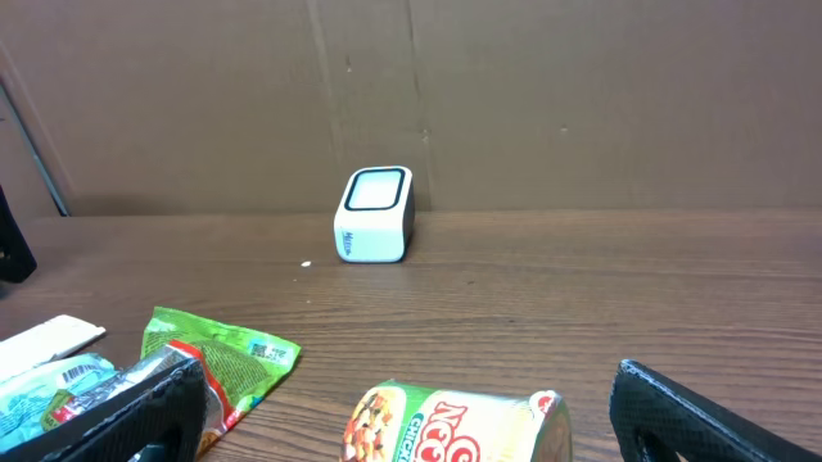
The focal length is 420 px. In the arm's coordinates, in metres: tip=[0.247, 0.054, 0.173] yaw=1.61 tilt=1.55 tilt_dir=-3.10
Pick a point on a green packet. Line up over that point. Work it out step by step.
Green packet: pixel (247, 358)
Where the gripper would land: below the picture
Offset right in the picture ≈ -0.159 m
Offset up in the picture ≈ 0.200 m
Picture right, in the arm's axes = (cos(yaw), sin(yaw)) = (cos(1.61), sin(1.61)) = (-0.039, 0.999)
Picture up, in the arm's axes = (-sin(yaw), cos(yaw)) = (-0.999, -0.039)
Move = offset right · picture right + offset up · picture up = -0.159 · (-0.039, 0.999) + 0.200 · (-0.999, -0.039) = (-0.194, -0.167) m
Target = tip + move = (0.247, 0.054) + (-0.194, -0.167) = (0.053, -0.113) m
Distance to move = √((-0.194)² + (-0.167)²) = 0.256 m
Lined up before the move (within 0.02 m)? 0.256 ≥ 0.02, so no
